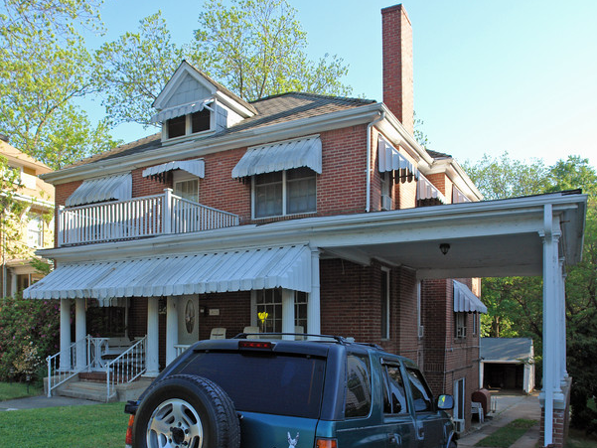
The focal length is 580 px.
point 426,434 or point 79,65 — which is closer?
point 426,434

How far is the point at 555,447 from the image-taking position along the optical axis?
8.67 meters

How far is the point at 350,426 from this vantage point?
3985 millimetres

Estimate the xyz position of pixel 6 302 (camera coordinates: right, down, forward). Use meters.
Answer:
(-9.31, 2.50, 18.50)

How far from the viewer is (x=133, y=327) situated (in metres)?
16.5

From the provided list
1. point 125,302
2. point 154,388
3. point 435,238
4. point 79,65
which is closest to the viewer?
point 154,388

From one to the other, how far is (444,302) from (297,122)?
727cm

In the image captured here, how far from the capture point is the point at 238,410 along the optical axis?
412cm

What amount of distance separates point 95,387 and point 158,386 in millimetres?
10386

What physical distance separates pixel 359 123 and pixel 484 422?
13827 millimetres

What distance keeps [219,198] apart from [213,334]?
3621 millimetres

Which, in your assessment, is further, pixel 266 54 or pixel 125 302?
pixel 266 54

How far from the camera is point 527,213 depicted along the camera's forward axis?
934 centimetres

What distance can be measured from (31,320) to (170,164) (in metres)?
6.02

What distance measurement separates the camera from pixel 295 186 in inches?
565

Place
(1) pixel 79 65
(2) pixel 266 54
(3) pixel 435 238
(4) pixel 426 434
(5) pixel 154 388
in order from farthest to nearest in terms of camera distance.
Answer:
(2) pixel 266 54 > (1) pixel 79 65 > (3) pixel 435 238 > (4) pixel 426 434 > (5) pixel 154 388

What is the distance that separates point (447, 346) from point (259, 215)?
274 inches

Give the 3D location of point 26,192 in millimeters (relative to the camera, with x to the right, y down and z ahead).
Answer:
(-13104, -1531, 27924)

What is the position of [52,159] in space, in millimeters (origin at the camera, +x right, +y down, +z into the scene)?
(-14692, -3852, 34572)

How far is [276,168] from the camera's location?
13743mm

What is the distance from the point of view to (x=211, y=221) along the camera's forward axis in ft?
48.7

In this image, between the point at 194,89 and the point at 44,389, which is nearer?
the point at 44,389

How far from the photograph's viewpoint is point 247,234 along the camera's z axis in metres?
12.0
